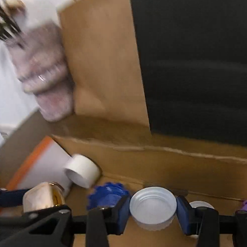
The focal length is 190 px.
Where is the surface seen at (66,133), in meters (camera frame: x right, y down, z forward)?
(-0.124, 0.018, 0.394)

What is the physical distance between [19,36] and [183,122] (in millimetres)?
376

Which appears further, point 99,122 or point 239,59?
point 99,122

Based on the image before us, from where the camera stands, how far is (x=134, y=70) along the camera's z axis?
0.303 meters

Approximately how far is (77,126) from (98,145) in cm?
19.0

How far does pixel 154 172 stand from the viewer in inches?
8.25

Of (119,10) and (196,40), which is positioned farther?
(119,10)

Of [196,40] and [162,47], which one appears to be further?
[162,47]

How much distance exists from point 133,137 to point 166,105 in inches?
3.35

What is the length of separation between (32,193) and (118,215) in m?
0.136

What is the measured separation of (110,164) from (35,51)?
11.91 inches

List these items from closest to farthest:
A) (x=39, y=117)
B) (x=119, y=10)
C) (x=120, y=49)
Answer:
1. (x=119, y=10)
2. (x=120, y=49)
3. (x=39, y=117)

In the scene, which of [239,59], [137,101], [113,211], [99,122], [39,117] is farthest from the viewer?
[39,117]

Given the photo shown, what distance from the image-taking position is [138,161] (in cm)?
21.0

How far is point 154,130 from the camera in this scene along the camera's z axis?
1.042 ft

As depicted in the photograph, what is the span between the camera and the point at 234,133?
24.0 cm

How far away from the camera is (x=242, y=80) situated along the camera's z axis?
0.196 meters

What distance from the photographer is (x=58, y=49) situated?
0.395 meters

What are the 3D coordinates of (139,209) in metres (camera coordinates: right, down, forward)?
(0.010, 0.063, 0.126)

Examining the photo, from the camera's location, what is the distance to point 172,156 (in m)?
0.182

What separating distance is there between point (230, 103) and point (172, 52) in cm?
10.4

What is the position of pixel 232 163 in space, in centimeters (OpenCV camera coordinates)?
(10.2, 3.6, 15.1)

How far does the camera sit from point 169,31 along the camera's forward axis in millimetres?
213
